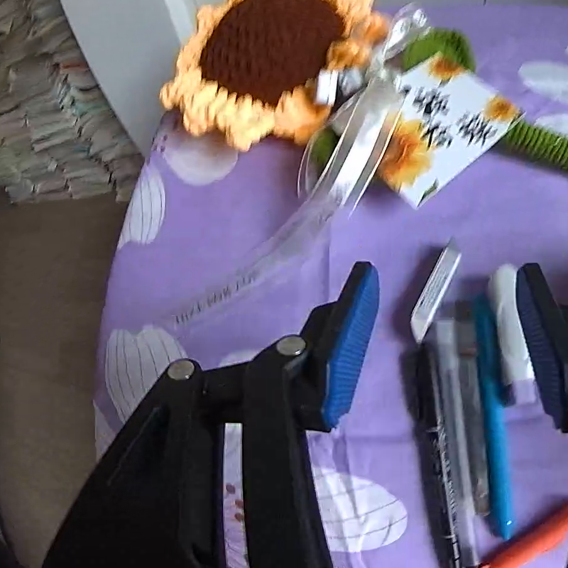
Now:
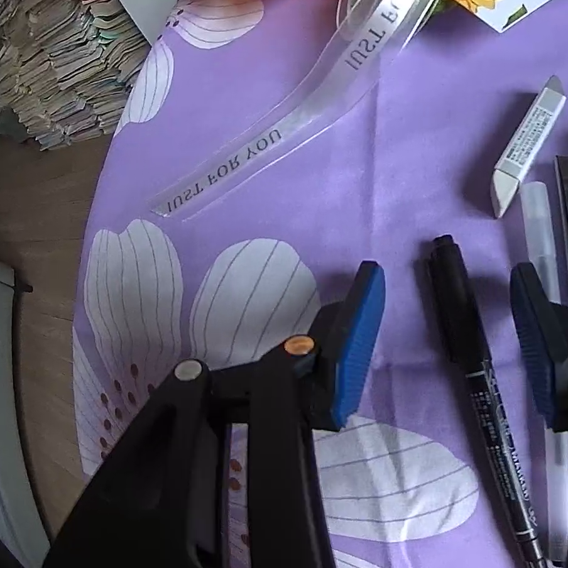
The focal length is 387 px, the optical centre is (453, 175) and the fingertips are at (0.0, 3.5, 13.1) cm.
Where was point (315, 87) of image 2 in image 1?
[284, 240]
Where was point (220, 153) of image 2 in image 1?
[215, 283]
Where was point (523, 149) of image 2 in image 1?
[429, 300]
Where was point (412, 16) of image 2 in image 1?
[355, 192]
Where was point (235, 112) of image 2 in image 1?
[221, 247]
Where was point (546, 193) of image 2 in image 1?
[451, 325]
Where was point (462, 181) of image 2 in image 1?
[391, 316]
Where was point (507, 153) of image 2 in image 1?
[420, 302]
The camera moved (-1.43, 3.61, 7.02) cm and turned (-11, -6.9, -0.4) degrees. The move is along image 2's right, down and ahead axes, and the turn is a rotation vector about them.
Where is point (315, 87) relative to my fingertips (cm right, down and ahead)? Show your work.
Same point in image 1: (284, 240)
Lens distortion: too large to triangulate
Depth by eye ≈ 16.7 cm
Right of the camera ≈ -6.4 cm
Down from the camera ≈ -4.1 cm
Offset = (right, down, depth) - fingertips = (-6.4, -4.1, 16.7) - (0.0, 3.5, 13.1) = (-6.4, -7.6, 3.6) cm
Between the fingers? no
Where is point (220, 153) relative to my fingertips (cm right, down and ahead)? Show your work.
Same point in image 1: (215, 283)
Lens distortion: too large to triangulate
Depth by eye ≈ 16.2 cm
Right of the camera ≈ -11.2 cm
Down from the camera ≈ -1.1 cm
Offset = (right, down, depth) - fingertips = (-11.2, -1.1, 16.2) - (0.0, 3.5, 13.1) = (-11.2, -4.6, 3.1) cm
Between the fingers? no
